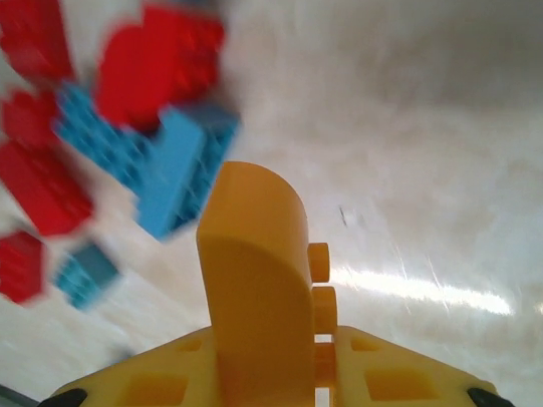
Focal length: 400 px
Tell me how far into the scene the spot at [446, 24] sits, measured from the camera. Roughly is fine.
Answer:
around 141 millimeters
i need the depth for the spot at [343, 197]
Roughly is fine.
Answer:
around 178 millimeters
In this picture, how far from the camera is the curved orange lego at [255, 295]? Roughly is fine.
Answer:
around 75 millimeters
Where along the depth axis is the spot at [163, 290], counting from the camera? Roughly is fine.
Answer:
around 247 millimeters
distance camera the spot at [395, 101]
Roughly is fine.
Answer:
around 156 millimeters
how far is the curved orange lego at [255, 295] from the spot at [395, 101] in real life
Roughly is fine.
Answer:
around 112 millimeters
Using depth, how far is the spot at [163, 290] from the spot at [446, 24]? Roughly is fine.
Answer:
around 207 millimeters
